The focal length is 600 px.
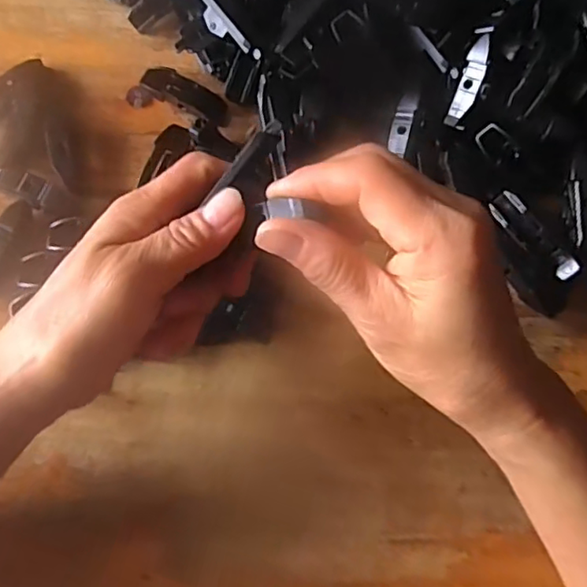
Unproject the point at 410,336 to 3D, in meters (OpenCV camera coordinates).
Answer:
(0.040, 0.012, 0.222)

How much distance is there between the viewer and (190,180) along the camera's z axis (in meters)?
0.240

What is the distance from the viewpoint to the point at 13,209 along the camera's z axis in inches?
11.84

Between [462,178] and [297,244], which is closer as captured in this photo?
[297,244]

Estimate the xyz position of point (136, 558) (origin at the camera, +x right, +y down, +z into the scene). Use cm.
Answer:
(-7.3, 11.5, 29.5)

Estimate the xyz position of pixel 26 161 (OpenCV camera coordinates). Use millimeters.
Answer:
(-146, -72, 306)

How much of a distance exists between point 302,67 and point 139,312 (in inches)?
6.86

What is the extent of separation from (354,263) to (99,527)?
0.178m

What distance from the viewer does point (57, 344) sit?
0.698 ft

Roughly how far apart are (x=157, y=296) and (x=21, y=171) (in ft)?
0.463

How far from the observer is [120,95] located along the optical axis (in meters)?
0.334

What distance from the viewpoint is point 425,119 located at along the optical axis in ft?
1.082

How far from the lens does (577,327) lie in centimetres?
33.9

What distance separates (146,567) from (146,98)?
0.241 m

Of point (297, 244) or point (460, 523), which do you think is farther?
point (460, 523)

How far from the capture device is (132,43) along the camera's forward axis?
340 mm

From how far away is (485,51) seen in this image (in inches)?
12.15

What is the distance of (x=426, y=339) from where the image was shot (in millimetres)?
221

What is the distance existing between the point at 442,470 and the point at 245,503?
9.8cm

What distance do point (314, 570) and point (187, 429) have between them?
0.083 meters
